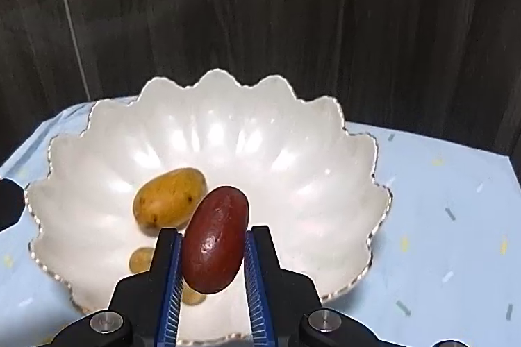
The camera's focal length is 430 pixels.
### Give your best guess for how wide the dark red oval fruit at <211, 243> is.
Approx. 0.017 m

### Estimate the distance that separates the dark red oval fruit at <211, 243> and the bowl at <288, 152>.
Approx. 0.300 m

